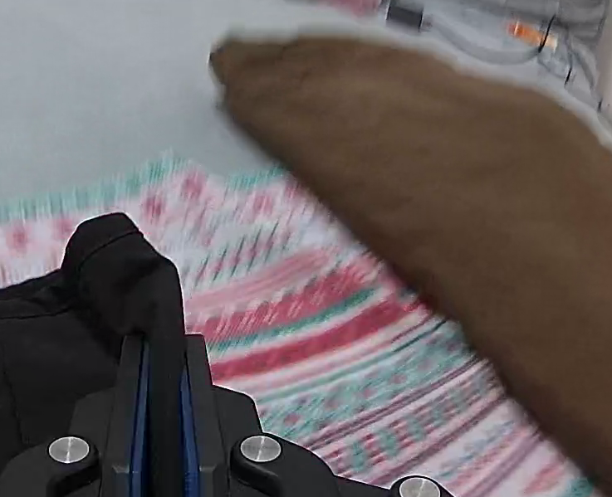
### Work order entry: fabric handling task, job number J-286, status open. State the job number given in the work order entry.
The job number is J-286.

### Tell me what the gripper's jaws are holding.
A piece of black fabric

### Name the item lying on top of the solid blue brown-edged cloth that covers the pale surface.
The cloth isn't solid blue; it's patterned red, green and white

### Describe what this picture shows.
A gripper pinches black fabric above a patterned red, green and white cloth on a pale surface, with a large brown item at the right and cables in the background.

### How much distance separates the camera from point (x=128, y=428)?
8.4 centimeters

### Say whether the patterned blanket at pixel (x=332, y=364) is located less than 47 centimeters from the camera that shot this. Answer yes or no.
yes

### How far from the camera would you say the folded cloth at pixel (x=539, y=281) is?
30.7 centimeters

